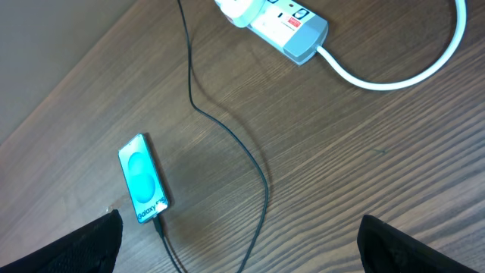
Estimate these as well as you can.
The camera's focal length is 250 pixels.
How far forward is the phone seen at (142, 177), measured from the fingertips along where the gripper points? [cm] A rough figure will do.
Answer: The phone seen at (142, 177) is 28cm ahead.
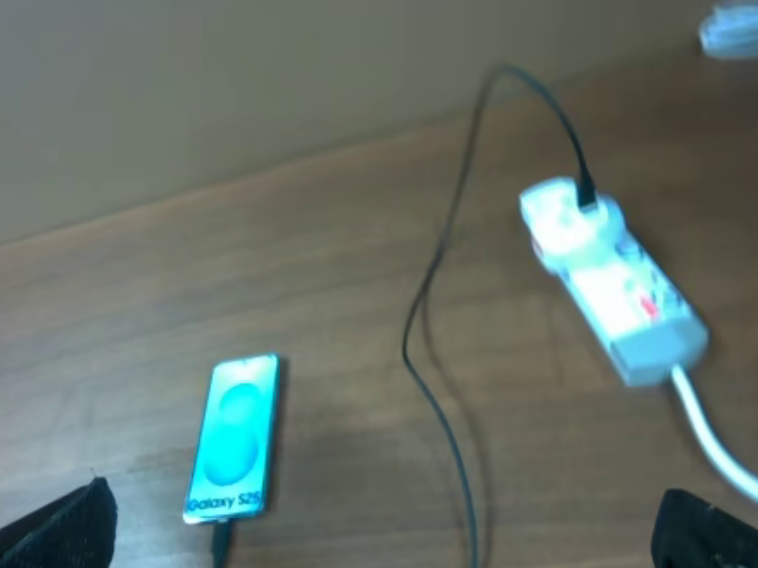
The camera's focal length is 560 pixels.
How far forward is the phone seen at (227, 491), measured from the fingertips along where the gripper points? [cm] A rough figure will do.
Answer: The phone seen at (227, 491) is 27cm ahead.
